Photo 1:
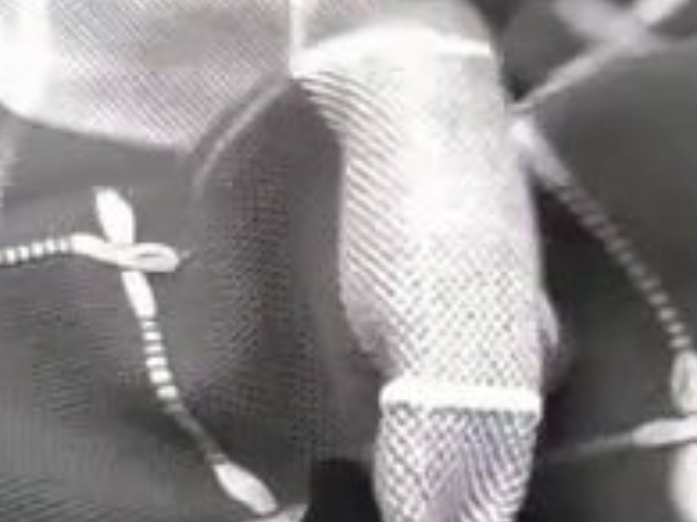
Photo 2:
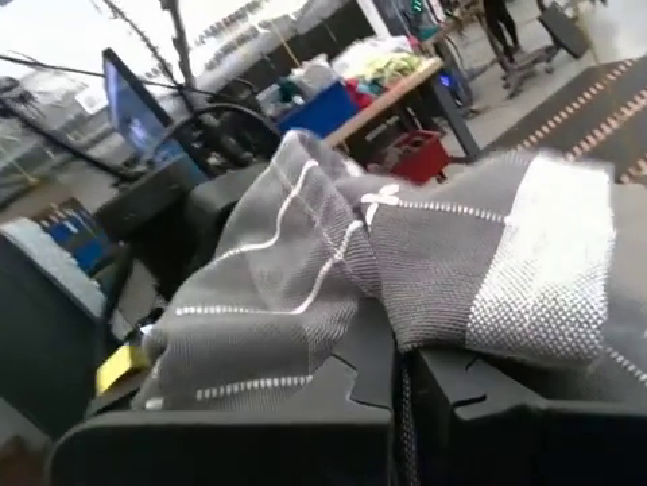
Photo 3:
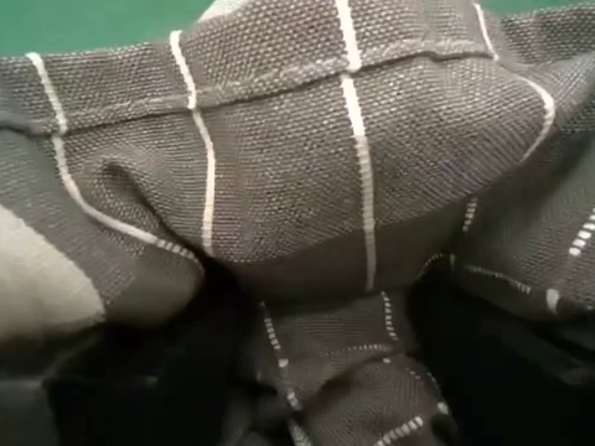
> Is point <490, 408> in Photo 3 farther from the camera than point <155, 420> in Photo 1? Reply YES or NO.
NO
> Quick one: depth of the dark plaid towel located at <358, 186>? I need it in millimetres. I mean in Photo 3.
69
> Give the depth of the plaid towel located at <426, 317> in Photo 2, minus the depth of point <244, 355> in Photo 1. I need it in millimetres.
-43
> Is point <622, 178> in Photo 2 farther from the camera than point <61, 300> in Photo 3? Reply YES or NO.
YES
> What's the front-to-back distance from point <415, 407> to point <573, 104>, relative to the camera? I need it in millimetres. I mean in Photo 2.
3006
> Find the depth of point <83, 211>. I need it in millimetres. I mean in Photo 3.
70
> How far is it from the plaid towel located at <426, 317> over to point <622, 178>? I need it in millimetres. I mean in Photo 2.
2580
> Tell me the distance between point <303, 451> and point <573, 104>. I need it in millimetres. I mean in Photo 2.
3709
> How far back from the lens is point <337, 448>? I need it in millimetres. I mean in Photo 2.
34
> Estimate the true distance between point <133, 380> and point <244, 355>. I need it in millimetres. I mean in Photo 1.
13
